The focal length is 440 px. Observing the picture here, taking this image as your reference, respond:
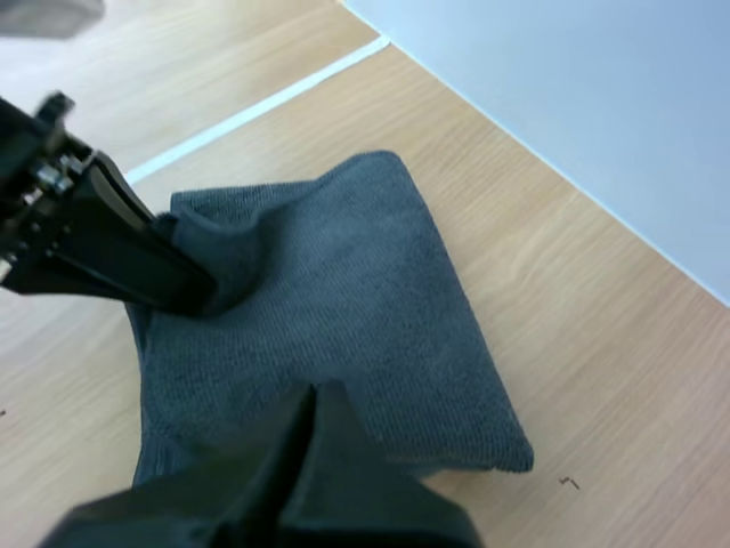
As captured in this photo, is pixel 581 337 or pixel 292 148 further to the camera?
pixel 292 148

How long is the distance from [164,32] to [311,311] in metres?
0.327

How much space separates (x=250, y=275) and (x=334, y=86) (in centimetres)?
20.2

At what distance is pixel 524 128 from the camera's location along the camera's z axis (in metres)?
0.309

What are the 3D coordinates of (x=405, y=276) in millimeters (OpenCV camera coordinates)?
(16, 0, 203)

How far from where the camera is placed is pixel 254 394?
0.174m

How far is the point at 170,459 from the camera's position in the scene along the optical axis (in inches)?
6.81

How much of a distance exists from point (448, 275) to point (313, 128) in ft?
0.590

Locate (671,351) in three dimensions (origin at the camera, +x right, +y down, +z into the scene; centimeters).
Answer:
(17.1, 4.2, 24.8)

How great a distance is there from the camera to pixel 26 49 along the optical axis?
36.7cm

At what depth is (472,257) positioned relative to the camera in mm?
277

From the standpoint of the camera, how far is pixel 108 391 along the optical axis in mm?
239

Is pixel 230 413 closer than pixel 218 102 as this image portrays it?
Yes

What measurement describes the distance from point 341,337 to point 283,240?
70mm

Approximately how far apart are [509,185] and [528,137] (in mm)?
41

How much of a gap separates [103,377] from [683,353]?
32.6cm

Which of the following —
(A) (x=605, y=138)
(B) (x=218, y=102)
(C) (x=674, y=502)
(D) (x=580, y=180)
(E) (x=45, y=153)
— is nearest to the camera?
(E) (x=45, y=153)

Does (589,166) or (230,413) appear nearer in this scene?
(230,413)

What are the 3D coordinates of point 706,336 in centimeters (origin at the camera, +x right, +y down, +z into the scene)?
(19.4, 3.4, 25.2)

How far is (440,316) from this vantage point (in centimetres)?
19.3

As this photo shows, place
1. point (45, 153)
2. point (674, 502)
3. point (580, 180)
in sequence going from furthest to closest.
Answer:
point (580, 180), point (674, 502), point (45, 153)

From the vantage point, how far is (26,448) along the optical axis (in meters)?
0.226

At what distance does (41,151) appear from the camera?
155 millimetres
